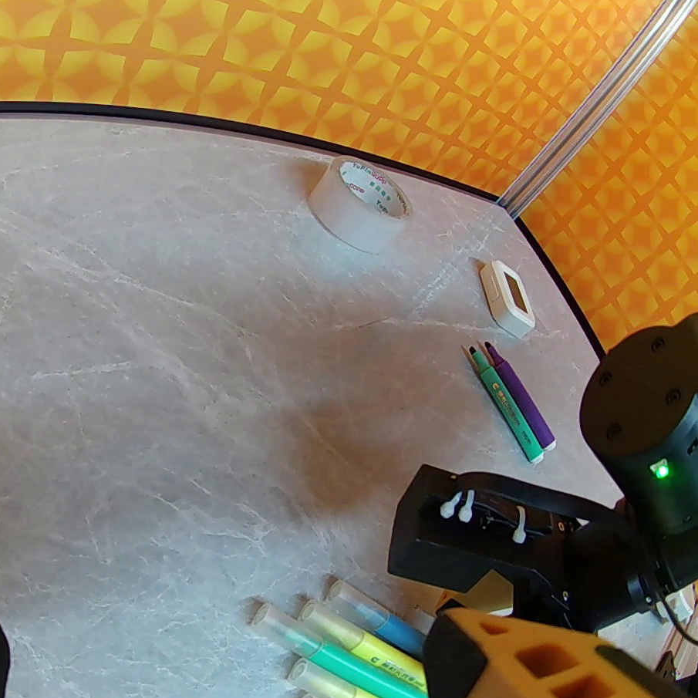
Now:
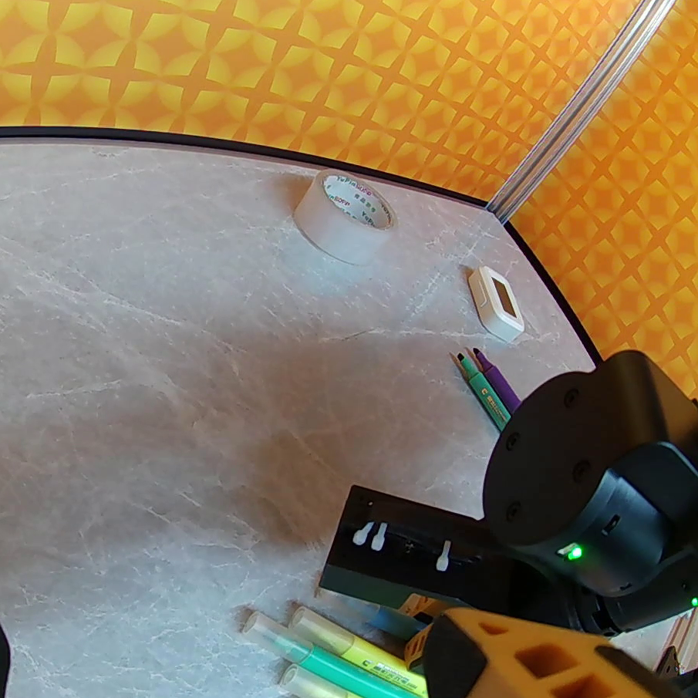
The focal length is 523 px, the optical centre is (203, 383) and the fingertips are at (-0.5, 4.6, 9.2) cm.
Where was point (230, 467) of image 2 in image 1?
[241, 453]
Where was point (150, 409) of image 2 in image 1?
[161, 392]
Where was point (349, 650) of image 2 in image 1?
[359, 646]
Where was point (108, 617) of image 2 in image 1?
[113, 608]
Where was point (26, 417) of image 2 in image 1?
[32, 397]
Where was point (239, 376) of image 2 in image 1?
[252, 361]
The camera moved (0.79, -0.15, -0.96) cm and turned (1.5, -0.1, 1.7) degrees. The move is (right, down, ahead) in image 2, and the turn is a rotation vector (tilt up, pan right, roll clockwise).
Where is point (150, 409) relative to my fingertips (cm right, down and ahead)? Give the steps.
Same point in image 1: (161, 392)
Lens distortion: small
With the camera's turn undone = (161, 392) rotated by (-1.5, 0.1, -1.7) degrees = (162, 407)
Disparity in x = 162 - 150 = 12 px
Pixels from centre = 162 - 203 = -41 px
Depth = (focal length * move right - pixels from centre * move ahead) / disparity = (523 * 0.79 - (-41) * (-0.96)) / 12 = (413.17 - 39.36) / 12 = 373.81 / 12 = 31.2 cm
Right of the camera = (x - centre x) * depth / focal length = (150 - 203) * 31.2 / 523 = -3.2 cm
Down from the camera = (y - centre y) * depth / focal length = (409 - 383) * 31.2 / 523 = 1.6 cm
From the fingertips = (right, down, depth) - fingertips = (-3.2, 1.6, 31.2) - (-0.5, 4.6, 9.2) = (-2.7, -3.0, 22.0) cm
Would the fingertips close on that exact spot? no
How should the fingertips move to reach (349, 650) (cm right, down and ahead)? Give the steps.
Same point in image 1: (359, 646)
Lens distortion: too large to triangulate
Depth by eye: about 24.9 cm
Right of the camera: about 8.1 cm
Down from the camera: about 14.7 cm
From the fingertips = (right, down, depth) - fingertips = (8.1, 14.7, 24.9) - (-0.5, 4.6, 9.2) = (8.6, 10.1, 15.7) cm
Would the fingertips close on that exact spot? no
